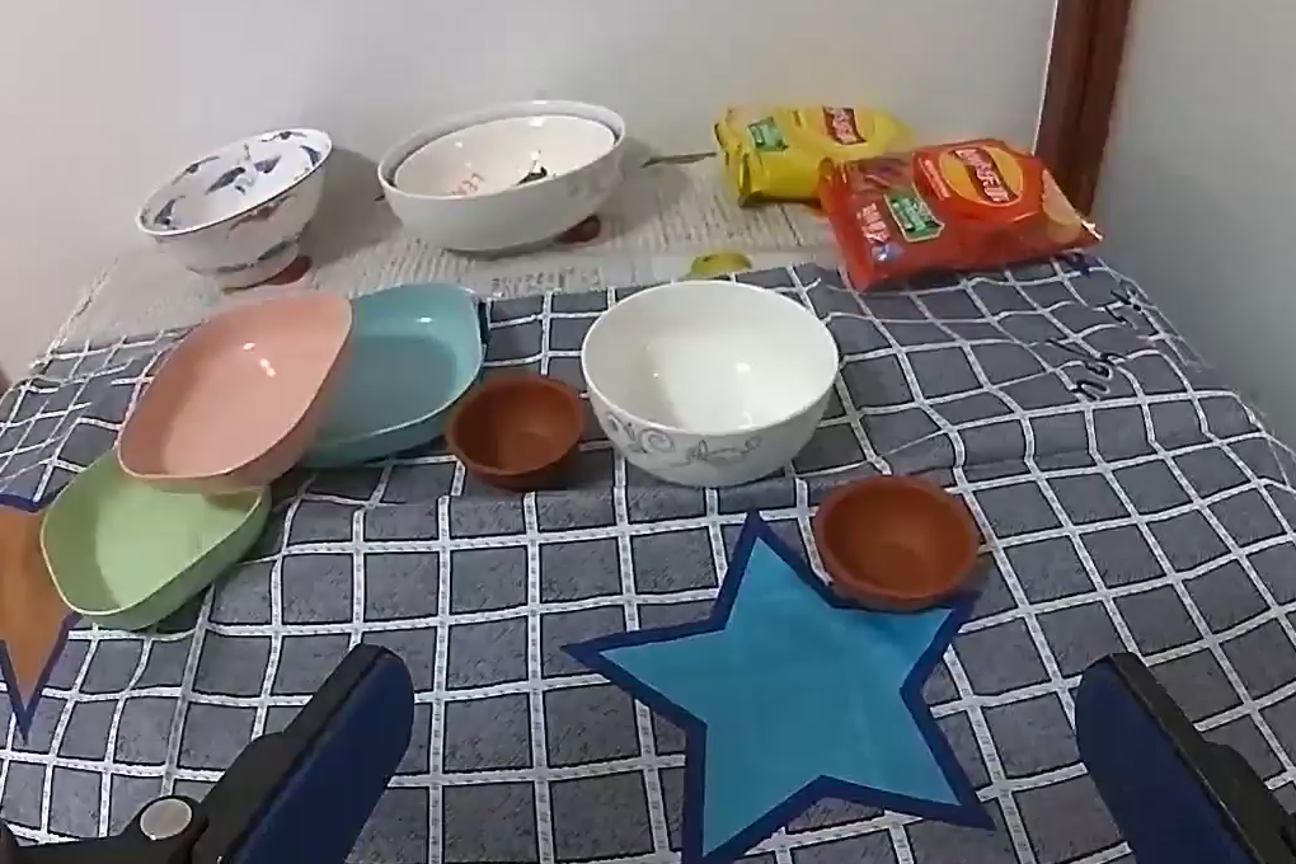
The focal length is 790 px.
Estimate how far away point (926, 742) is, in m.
0.285
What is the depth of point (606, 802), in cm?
26.8
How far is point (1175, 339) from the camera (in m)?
0.507
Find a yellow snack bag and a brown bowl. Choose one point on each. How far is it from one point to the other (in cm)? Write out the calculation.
Yellow snack bag: pixel (775, 153), depth ≈ 58.4 cm
Brown bowl: pixel (895, 543), depth ≈ 35.1 cm
Difference across the image ≈ 27.2 cm
Depth difference = 58.4 − 35.1 = 23.3 cm
Total distance = √(difference across the image² + depth difference²) = √(27.2² + 23.3²) = 35.8 cm
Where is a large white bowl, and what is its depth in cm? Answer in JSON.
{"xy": [521, 205], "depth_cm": 50.2}
